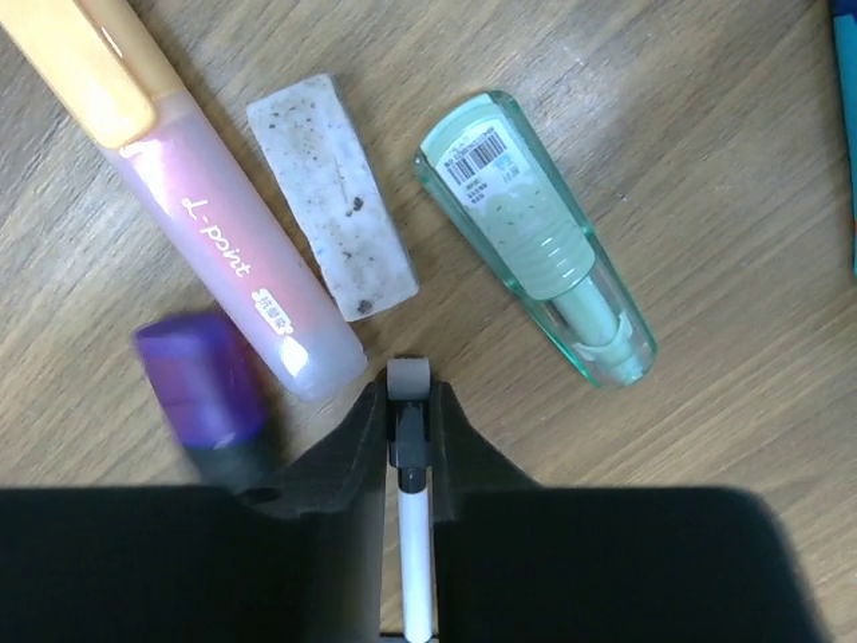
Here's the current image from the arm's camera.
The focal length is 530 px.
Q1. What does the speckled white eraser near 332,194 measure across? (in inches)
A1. 0.8 inches or so.

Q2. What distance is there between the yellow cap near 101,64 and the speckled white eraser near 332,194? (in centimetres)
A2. They're about 5.1 centimetres apart.

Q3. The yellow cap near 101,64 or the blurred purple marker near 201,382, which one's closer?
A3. Going with the yellow cap.

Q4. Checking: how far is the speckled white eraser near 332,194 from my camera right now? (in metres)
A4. 0.119 metres from the camera.

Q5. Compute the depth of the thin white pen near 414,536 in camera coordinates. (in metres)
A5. Approximately 0.163 metres.

